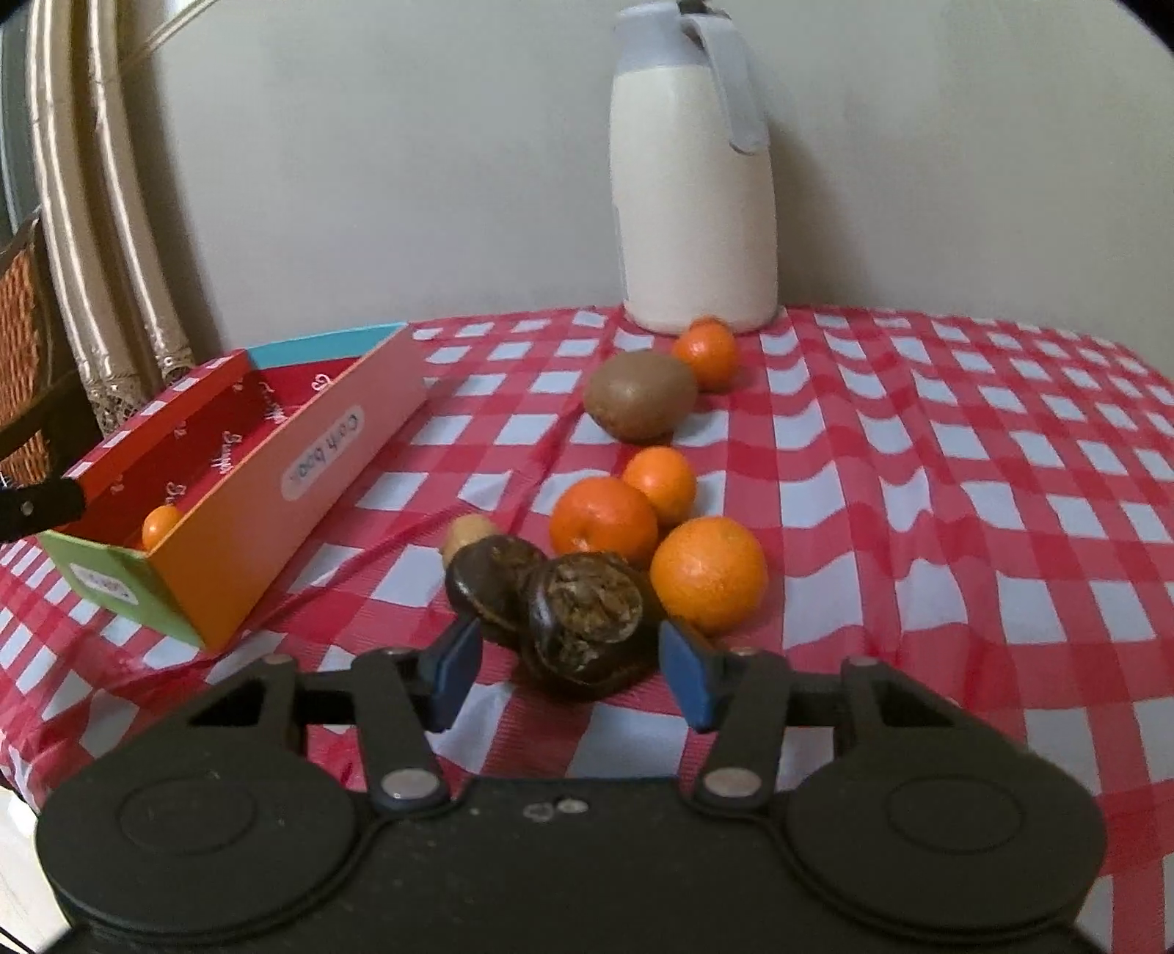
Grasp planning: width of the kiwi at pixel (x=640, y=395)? 5.2 cm
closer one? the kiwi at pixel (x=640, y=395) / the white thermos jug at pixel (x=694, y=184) The kiwi
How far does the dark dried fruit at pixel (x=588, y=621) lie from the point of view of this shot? 15.3 cm
